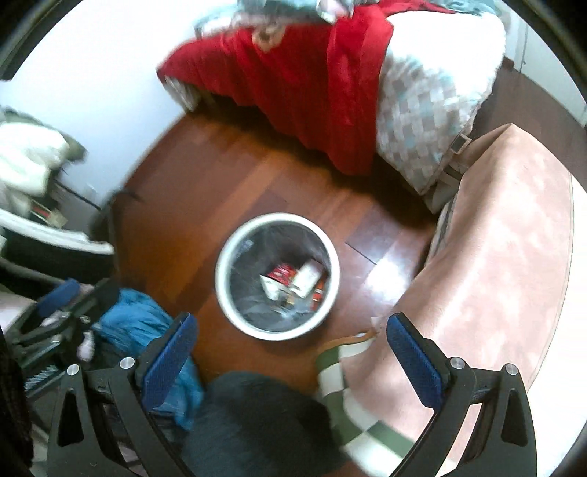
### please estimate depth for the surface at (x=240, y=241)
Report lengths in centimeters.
Roughly 47.3cm

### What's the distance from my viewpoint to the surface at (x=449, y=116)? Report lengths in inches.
Roughly 11.1in

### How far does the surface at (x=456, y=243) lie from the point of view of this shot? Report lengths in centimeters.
Roughly 23.4cm

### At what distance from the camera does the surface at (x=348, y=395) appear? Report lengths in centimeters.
Roughly 19.7cm

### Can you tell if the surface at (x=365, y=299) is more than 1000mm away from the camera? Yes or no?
No

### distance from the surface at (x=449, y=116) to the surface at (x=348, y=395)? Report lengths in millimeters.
Roughly 462mm

